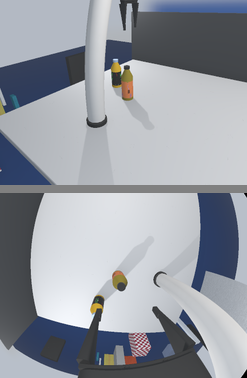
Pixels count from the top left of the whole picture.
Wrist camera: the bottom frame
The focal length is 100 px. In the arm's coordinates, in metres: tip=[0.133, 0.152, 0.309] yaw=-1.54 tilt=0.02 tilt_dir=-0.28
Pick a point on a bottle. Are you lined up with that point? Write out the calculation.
Bottle: at (119, 280)
Where the gripper would land: (118, 279)
Offset right in the image ≈ 0.003 m
Offset up in the image ≈ -0.001 m
Image right, in the arm's axes = (cos(yaw), sin(yaw)) = (cos(-1.54), sin(-1.54)) = (0.031, -1.000)
Image up, in the arm's axes = (-sin(yaw), cos(yaw)) = (1.000, 0.031)
Move = offset right × image right + offset up × image up = 0.003 × (0.031, -1.000) + (-0.001) × (1.000, 0.031) = (-0.001, -0.003) m
Target = tip + move = (0.133, 0.152) + (-0.001, -0.003) = (0.132, 0.149) m
Distance to move = √((-0.001)² + (-0.003)²) = 0.003 m
Lined up (within 0.02 m)? 0.003 < 0.02, so yes
